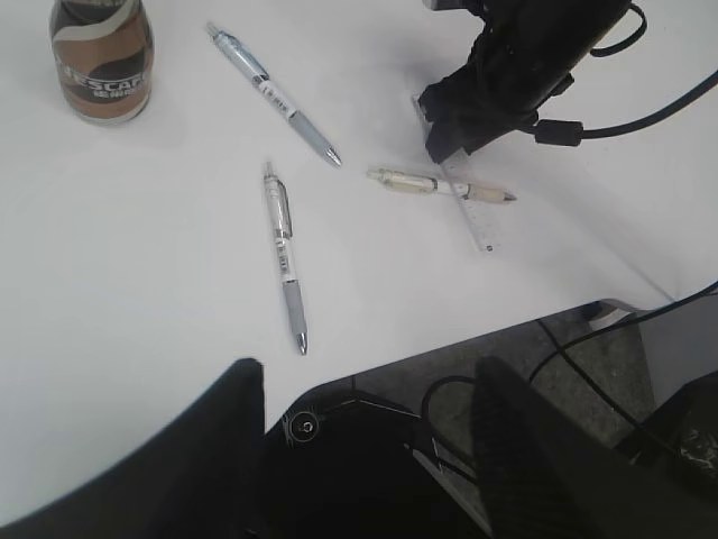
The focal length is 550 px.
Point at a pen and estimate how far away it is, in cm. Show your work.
Position in the image: (228, 44)
Edges: (208, 22), (340, 163)
Apparent size = sqrt((340 - 208)**2 + (163 - 22)**2) = 193 px
Actual size ~ 15.0 cm
Distance from the camera = focal length * actual size / apparent size = 550 * 15.0 / 193 = 42.7 cm
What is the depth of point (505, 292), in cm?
49.4
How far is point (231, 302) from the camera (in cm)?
39.7
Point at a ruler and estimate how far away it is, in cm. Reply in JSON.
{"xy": [477, 213], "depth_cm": 50.0}
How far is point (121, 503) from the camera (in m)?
0.07
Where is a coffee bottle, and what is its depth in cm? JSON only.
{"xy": [103, 47], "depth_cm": 30.7}
